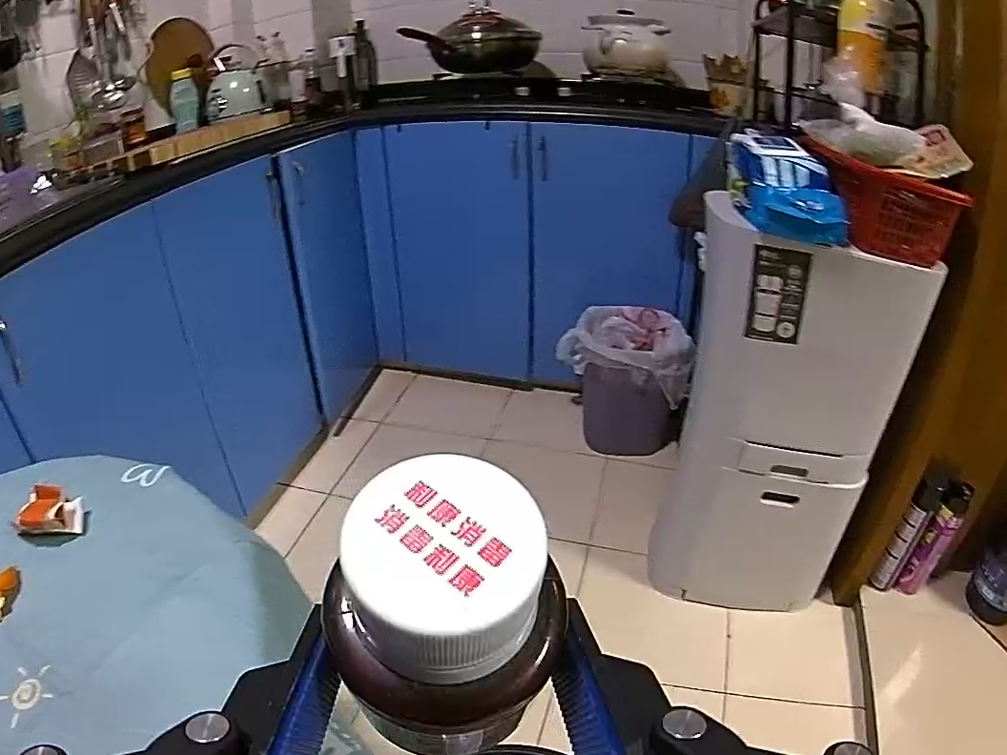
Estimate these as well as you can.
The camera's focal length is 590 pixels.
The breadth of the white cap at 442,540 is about 2.8 cm.
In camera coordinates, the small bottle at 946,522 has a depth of 78.5 cm.
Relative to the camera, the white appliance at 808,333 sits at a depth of 66.3 cm.
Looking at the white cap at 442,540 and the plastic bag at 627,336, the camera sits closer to the white cap.
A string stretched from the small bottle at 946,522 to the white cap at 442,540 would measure 117.1 cm.
